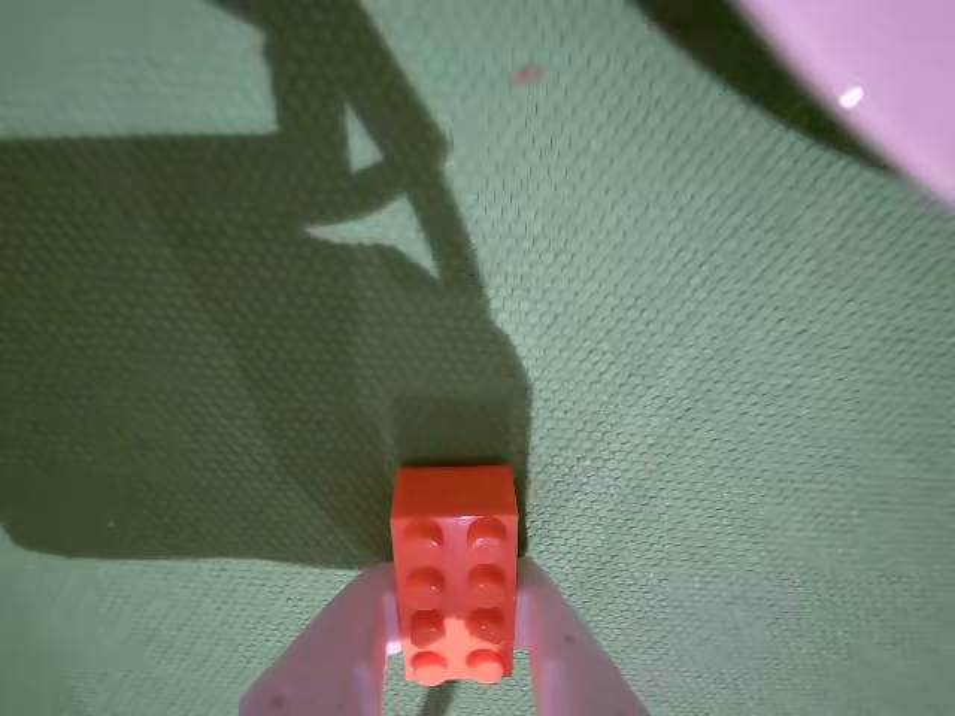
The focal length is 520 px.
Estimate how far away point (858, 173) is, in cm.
5.7
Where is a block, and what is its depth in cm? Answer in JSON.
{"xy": [452, 513], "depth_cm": 6.6}
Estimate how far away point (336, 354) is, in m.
0.065
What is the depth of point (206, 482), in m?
0.073
